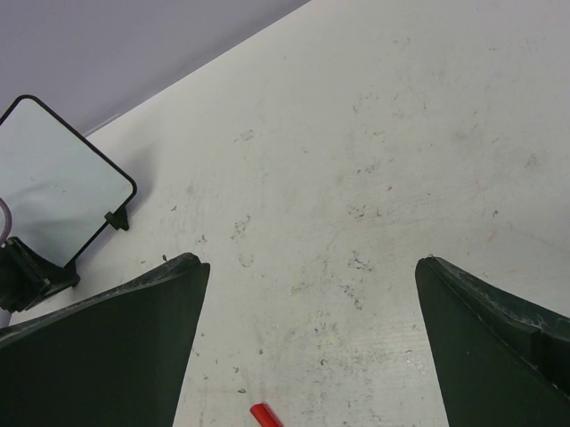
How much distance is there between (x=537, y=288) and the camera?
0.926 feet

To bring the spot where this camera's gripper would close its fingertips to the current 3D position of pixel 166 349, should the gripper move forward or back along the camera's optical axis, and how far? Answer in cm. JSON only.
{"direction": "back", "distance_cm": 3.7}

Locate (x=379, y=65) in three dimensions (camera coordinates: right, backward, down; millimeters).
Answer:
(116, -462, -181)

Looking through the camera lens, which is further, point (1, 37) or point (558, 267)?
point (1, 37)

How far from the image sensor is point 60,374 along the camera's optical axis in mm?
67

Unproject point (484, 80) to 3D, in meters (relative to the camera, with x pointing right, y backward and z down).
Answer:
(0.201, -0.372, -0.135)

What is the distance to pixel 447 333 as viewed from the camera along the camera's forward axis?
0.110 meters

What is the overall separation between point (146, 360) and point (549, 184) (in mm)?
331

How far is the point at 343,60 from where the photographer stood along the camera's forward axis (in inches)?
19.81

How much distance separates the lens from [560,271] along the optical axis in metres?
0.277

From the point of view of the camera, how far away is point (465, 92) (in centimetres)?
38.0

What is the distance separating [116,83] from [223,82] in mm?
263

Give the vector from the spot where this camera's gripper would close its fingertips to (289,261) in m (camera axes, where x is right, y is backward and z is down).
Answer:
(-0.003, -0.288, 0.036)

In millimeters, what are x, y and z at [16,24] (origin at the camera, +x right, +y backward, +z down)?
(-435, -661, -308)

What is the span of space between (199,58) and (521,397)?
75.1 cm

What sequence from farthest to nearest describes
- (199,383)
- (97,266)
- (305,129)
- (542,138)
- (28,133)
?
(97,266)
(28,133)
(305,129)
(199,383)
(542,138)

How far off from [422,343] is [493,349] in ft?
0.860

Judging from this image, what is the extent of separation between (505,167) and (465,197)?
43mm

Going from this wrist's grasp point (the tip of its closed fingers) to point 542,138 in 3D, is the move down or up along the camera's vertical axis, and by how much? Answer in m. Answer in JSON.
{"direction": "up", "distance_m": 0.084}

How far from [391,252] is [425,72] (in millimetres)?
209

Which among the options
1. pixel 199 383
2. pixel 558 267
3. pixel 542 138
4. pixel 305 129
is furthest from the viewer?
pixel 305 129

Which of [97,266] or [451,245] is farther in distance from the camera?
[97,266]

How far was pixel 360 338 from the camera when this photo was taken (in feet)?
1.166

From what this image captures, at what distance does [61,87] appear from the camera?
2.611 feet

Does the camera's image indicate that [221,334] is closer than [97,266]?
Yes

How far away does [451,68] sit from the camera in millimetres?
400

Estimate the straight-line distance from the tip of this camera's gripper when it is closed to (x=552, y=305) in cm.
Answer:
23.4
